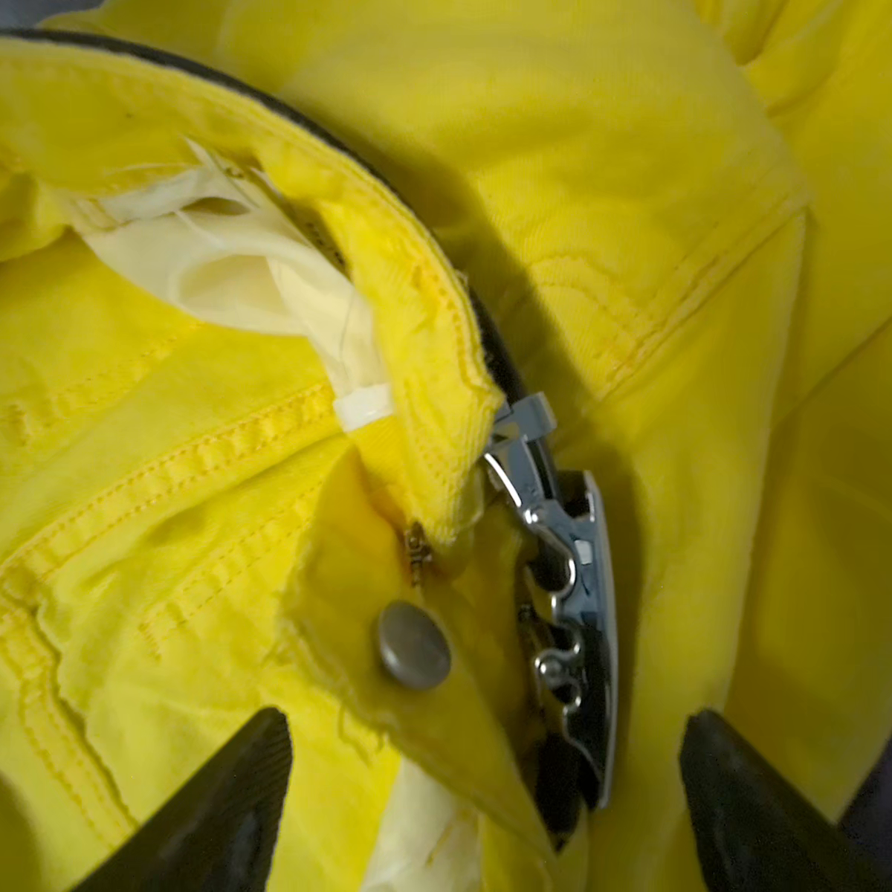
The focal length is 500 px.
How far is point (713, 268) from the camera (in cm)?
11.2
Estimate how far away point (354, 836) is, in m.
0.14
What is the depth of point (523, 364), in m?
0.12
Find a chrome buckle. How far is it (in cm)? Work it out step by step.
Location: (569, 618)
Opposite edges: (524, 398), (610, 781)
Size in the image = √((610 − 524)² + (781 − 398)²) = 393 px
Physical size ≈ 7.5 cm
Depth = focal length × physical size / size in the image = 500 × 7.5 / 393 = 9.5 cm
